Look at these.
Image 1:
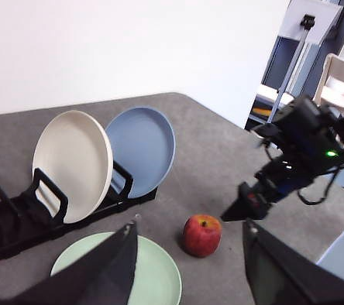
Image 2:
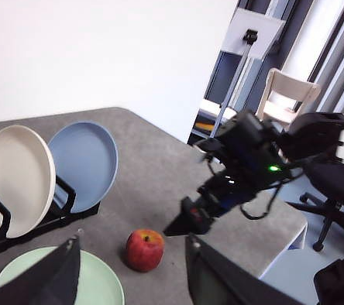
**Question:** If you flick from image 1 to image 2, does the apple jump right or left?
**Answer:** left

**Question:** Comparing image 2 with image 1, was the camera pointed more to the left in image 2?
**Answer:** no

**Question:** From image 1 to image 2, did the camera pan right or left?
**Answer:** right

